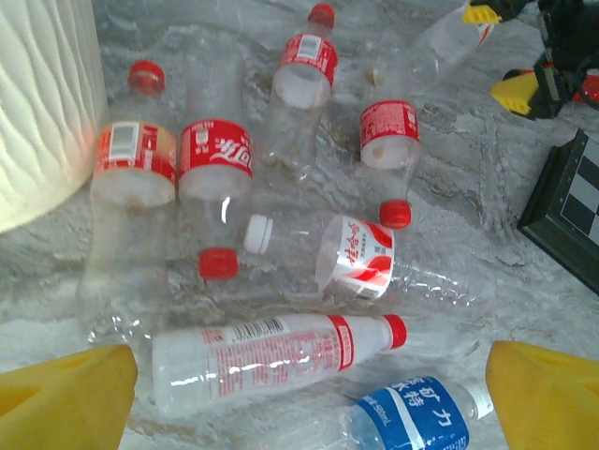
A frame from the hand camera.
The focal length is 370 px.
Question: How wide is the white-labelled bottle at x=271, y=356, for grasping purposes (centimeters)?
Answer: 5.3 cm

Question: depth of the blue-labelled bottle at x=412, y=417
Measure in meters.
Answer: 0.261 m

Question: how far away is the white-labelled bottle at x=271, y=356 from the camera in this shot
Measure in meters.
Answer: 0.253 m

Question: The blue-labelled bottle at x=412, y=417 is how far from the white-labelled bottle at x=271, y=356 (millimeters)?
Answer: 110 mm

